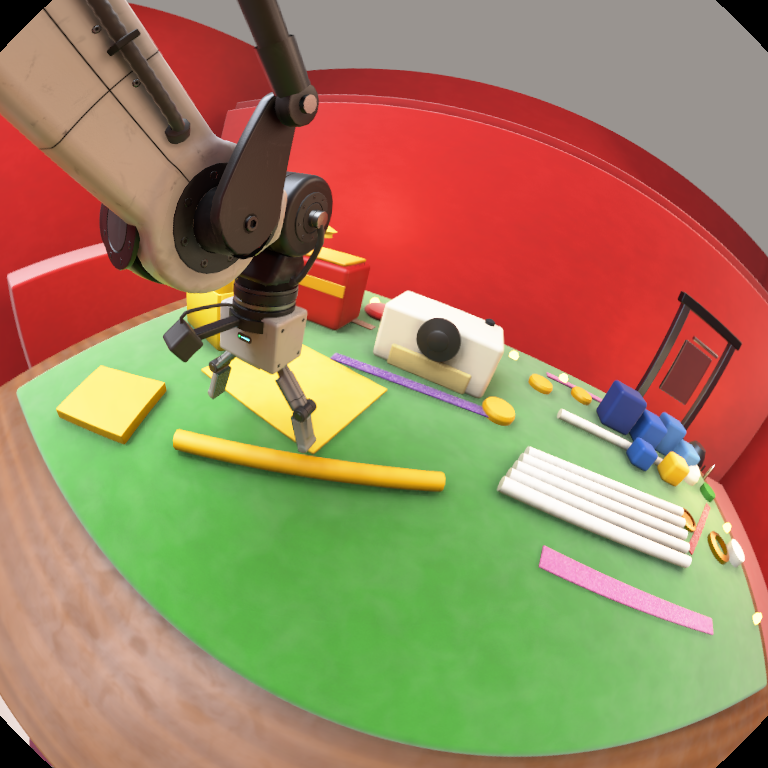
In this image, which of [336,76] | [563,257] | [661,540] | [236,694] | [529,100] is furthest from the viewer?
[336,76]

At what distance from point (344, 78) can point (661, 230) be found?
237.4 cm

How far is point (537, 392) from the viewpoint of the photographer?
29.46 inches

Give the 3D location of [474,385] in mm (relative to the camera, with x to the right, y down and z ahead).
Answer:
(188, 3, 617)

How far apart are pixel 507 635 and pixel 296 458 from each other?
1.074 ft

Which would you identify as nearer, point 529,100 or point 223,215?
point 223,215

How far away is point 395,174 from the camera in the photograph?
110.0 centimetres

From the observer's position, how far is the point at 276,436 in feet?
1.35

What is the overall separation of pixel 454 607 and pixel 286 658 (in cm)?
18.0

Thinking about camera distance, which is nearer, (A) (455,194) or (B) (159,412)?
(B) (159,412)

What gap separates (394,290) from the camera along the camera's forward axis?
4.433 ft

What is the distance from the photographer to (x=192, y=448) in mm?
325

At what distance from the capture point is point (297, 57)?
0.244 ft

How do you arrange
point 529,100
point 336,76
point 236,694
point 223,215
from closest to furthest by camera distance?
point 223,215, point 236,694, point 529,100, point 336,76

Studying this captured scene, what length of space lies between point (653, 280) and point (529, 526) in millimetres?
1246

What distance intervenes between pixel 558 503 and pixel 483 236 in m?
1.07

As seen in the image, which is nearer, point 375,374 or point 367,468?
point 367,468

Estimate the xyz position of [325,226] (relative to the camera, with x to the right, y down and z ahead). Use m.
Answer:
(-0.053, -0.142, 0.247)

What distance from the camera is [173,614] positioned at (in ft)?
0.58

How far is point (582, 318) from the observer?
1.10m

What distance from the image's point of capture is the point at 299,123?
10.8 cm

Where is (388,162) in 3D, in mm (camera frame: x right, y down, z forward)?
(19, -957, 1081)

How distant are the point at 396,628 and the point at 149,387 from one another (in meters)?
0.47
